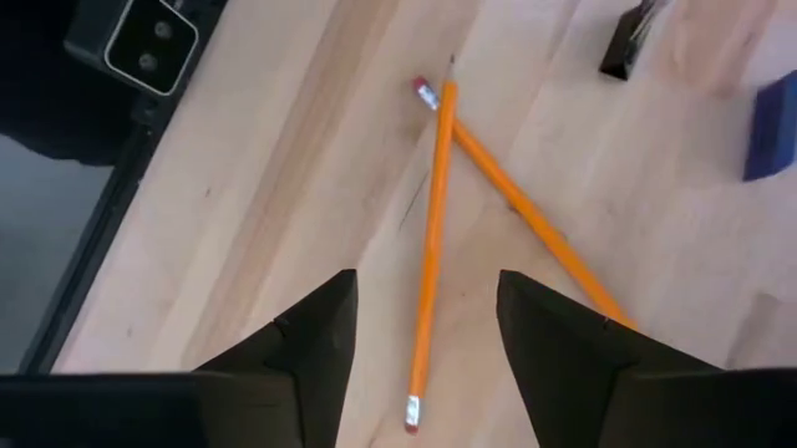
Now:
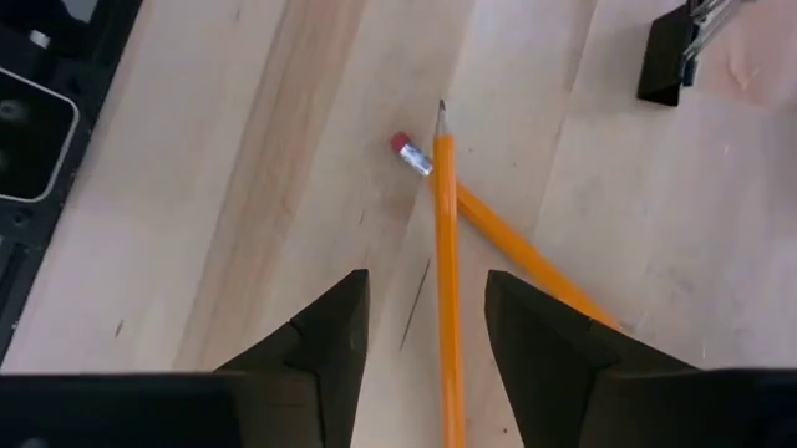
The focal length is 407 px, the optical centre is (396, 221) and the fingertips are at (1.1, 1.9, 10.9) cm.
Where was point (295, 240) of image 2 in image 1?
[335, 150]
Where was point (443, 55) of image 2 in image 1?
[461, 22]
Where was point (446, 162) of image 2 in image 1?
[449, 101]
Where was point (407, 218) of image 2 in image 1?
[416, 141]
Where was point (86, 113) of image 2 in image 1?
[202, 37]
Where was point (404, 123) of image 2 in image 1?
[424, 70]
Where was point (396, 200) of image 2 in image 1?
[410, 127]
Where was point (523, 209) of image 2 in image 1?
[501, 144]
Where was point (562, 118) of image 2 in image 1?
[540, 82]
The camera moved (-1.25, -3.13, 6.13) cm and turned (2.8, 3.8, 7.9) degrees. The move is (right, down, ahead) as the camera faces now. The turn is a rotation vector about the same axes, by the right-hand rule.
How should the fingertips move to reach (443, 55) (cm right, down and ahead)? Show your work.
Match in image 1: (461, 22)
Lens distortion: small
With the camera's turn undone = (461, 22) rotated by (-2.8, -3.8, -7.9) degrees = (407, 42)
Disparity in x = 407 - 443 = -36 px
Pixels from centre = 407 - 396 = 11 px
Depth = (focal length * move right - pixels from centre * move ahead) / disparity = (407 * (-1.25) - 11 * 6.13) / (-36) = (-508.75 - 67.43) / (-36) = -576.18 / (-36) = 16.0 cm
Right of the camera = (x - centre x) * depth / focal length = (443 - 396) * 16.0 / 407 = 1.8 cm
Down from the camera = (y - centre y) * depth / focal length = (55 - 221) * 16.0 / 407 = -6.5 cm
Offset = (right, down, depth) - fingertips = (1.8, -6.5, 16.0) - (1.1, 1.9, 10.9) = (0.7, -8.4, 5.1) cm
Between the fingers? no
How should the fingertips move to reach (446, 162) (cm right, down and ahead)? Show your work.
Match in image 1: (449, 101)
Lens distortion: small
With the camera's turn undone = (449, 101) rotated by (-2.8, -3.8, -7.9) degrees = (406, 119)
Disparity in y = 119 - 162 = -43 px
Pixels from centre = 119 - 221 = -102 px
Depth = (focal length * move down - pixels from centre * move ahead) / disparity = (407 * (-3.13) - (-102) * 6.13) / (-43) = (-1273.91 - (-625.26)) / (-43) = -648.65 / (-43) = 15.1 cm
Right of the camera = (x - centre x) * depth / focal length = (446 - 396) * 15.1 / 407 = 1.9 cm
Down from the camera = (y - centre y) * depth / focal length = (162 - 221) * 15.1 / 407 = -2.2 cm
Offset = (right, down, depth) - fingertips = (1.9, -2.2, 15.1) - (1.1, 1.9, 10.9) = (0.8, -4.1, 4.2) cm
Between the fingers? no
